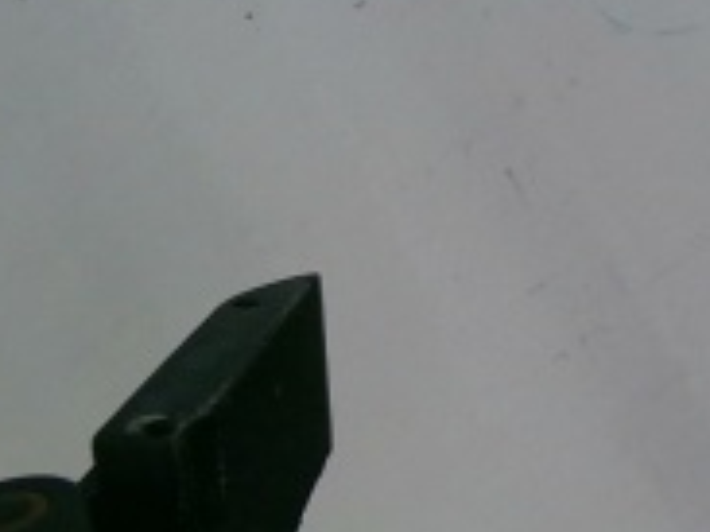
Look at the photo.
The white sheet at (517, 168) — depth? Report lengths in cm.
31.2 centimeters
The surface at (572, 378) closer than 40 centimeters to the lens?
Yes
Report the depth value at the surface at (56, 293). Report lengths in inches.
13.1 inches
